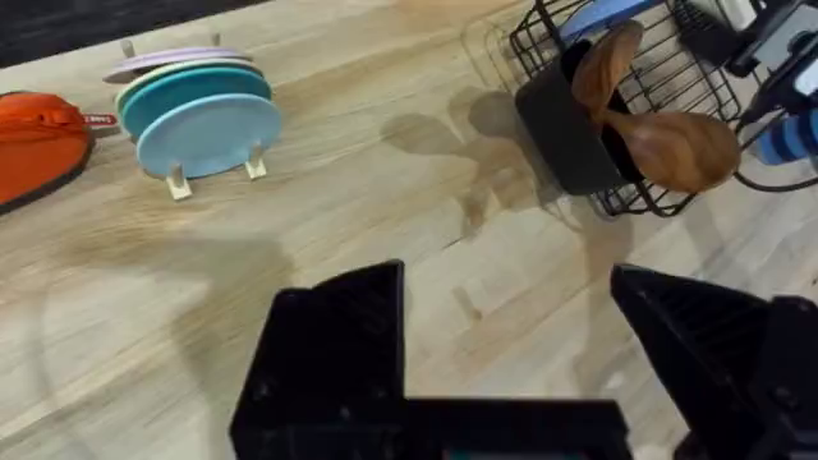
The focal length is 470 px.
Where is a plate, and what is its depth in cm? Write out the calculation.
Position in the image: (202, 136)
Edge pixels: (137, 154), (280, 118)
Size in pixels = √((280 - 137)² + (154 - 118)²) = 147 px
Physical size ≈ 11.1 cm
Depth = focal length × physical size / size in pixels = 470 × 11.1 / 147 = 35.5 cm
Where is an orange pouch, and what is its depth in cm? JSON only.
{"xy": [44, 132], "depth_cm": 33.4}
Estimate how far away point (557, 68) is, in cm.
46.6
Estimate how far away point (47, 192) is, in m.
0.382
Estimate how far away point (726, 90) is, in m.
0.755
